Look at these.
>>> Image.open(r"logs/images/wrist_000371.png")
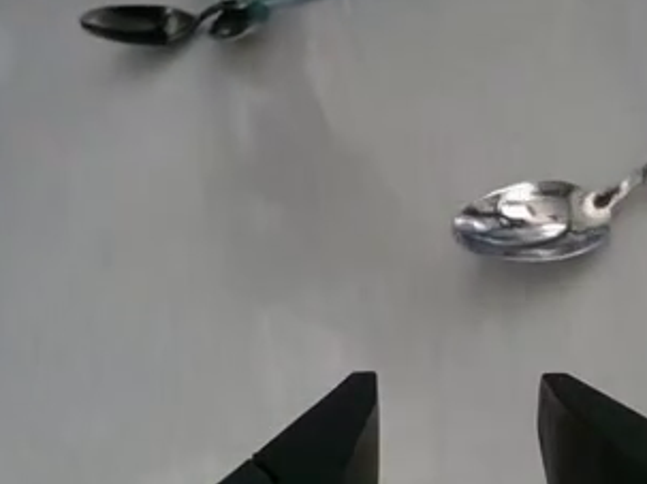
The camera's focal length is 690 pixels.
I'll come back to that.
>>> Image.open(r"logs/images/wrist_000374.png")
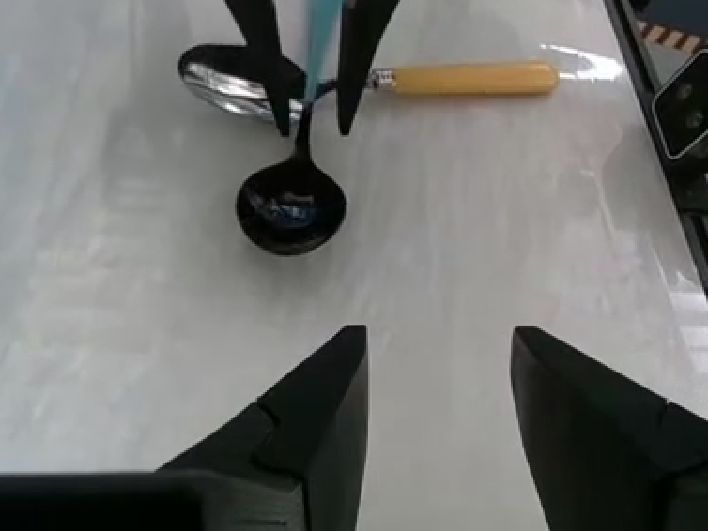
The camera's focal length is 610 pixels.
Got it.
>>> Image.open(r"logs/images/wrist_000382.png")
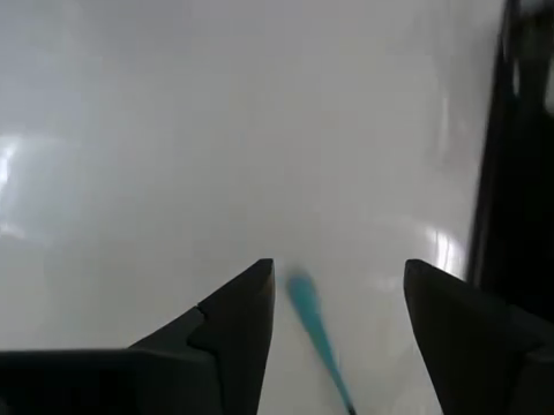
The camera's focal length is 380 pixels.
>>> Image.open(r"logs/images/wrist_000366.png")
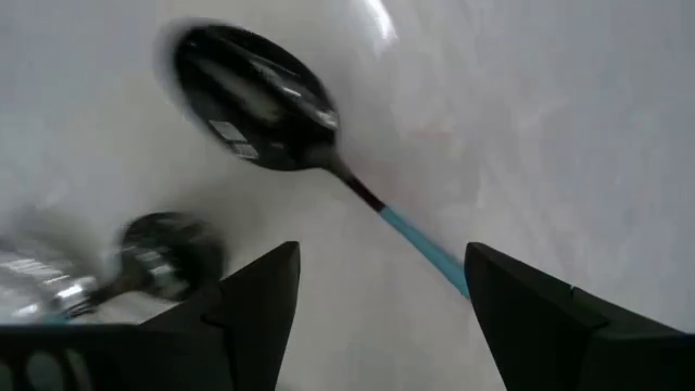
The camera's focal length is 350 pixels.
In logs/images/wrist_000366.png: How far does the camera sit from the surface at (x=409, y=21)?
13.0 centimetres
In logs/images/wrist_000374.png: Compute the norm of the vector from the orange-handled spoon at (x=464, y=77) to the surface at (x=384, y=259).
10.9 centimetres
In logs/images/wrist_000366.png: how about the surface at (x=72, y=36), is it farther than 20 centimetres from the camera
No
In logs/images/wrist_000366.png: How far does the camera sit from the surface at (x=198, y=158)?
14.2 centimetres
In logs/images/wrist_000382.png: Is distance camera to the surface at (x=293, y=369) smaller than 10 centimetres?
No
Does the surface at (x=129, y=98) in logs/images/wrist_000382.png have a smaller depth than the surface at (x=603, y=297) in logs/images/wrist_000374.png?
Yes
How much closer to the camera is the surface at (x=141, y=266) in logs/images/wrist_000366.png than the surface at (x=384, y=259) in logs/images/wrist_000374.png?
11.1 centimetres
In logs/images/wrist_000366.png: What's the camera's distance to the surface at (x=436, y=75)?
13.5 centimetres
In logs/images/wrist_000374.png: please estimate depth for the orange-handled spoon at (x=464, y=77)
29.4 centimetres
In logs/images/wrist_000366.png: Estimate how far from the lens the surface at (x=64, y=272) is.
15.4 centimetres
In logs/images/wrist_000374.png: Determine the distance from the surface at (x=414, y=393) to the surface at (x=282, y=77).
12.9 centimetres
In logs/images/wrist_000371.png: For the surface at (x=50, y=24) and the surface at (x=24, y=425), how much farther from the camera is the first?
20.4 centimetres
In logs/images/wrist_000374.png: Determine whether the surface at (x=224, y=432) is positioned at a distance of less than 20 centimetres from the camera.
Yes
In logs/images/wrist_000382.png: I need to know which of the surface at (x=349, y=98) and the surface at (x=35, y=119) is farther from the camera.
The surface at (x=349, y=98)
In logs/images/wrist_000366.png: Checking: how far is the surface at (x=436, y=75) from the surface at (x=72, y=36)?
13.8 centimetres
